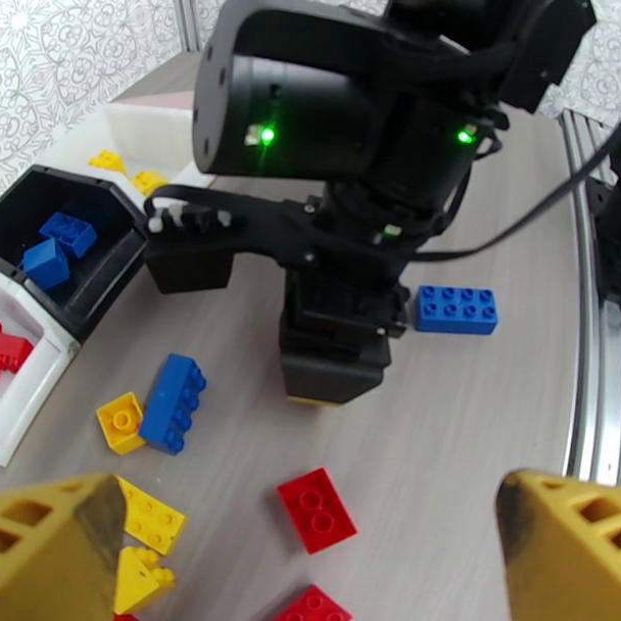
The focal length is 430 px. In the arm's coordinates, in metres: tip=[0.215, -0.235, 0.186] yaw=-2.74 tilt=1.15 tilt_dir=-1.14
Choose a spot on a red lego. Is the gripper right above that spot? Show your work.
Red lego: pixel (317, 512)
Going straight down, the gripper lands at: (320, 550)
Error right in the image ≈ -0.002 m
Error up in the image ≈ 0.025 m
Image right, in the arm's axes = (cos(yaw), sin(yaw)) = (cos(-2.74), sin(-2.74)) = (-0.920, -0.391)
Image up, in the arm's axes = (-sin(yaw), cos(yaw)) = (0.391, -0.920)
Move = error right · image right + error up · image up = -0.002 · (-0.920, -0.391) + 0.025 · (0.391, -0.920) = (0.012, -0.022) m
Goal = tip + move = (0.215, -0.235) + (0.012, -0.022) = (0.227, -0.257) m
Length of the move = √(0.012² + (-0.022)²) = 0.025 m
Lined up (within 0.02 m)? 0.025 ≥ 0.02, so no
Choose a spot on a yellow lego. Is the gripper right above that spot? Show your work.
Yellow lego: pixel (155, 525)
Going straight down, the gripper lands at: (320, 550)
Error right in the image ≈ -0.106 m
Error up in the image ≈ 0.010 m
Image right, in the arm's axes = (cos(yaw), sin(yaw)) = (cos(-2.74), sin(-2.74)) = (-0.920, -0.391)
Image up, in the arm's axes = (-sin(yaw), cos(yaw)) = (0.391, -0.920)
Move = error right · image right + error up · image up = -0.106 · (-0.920, -0.391) + 0.010 · (0.391, -0.920) = (0.101, 0.032) m
Goal = tip + move = (0.215, -0.235) + (0.101, 0.032) = (0.316, -0.203) m
Length of the move = √(0.101² + 0.032²) = 0.106 m
Lined up (within 0.02 m)? 0.106 ≥ 0.02, so no
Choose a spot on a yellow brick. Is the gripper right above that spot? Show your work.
Yellow brick: pixel (144, 580)
Going straight down, the gripper lands at: (320, 550)
Error right in the image ≈ -0.103 m
Error up in the image ≈ -0.029 m
Image right, in the arm's axes = (cos(yaw), sin(yaw)) = (cos(-2.74), sin(-2.74)) = (-0.920, -0.391)
Image up, in the arm's axes = (-sin(yaw), cos(yaw)) = (0.391, -0.920)
Move = error right · image right + error up · image up = -0.103 · (-0.920, -0.391) + (-0.029) · (0.391, -0.920) = (0.083, 0.067) m
Goal = tip + move = (0.215, -0.235) + (0.083, 0.067) = (0.298, -0.168) m
Length of the move = √(0.083² + 0.067²) = 0.107 m
Lined up (within 0.02 m)? 0.107 ≥ 0.02, so no
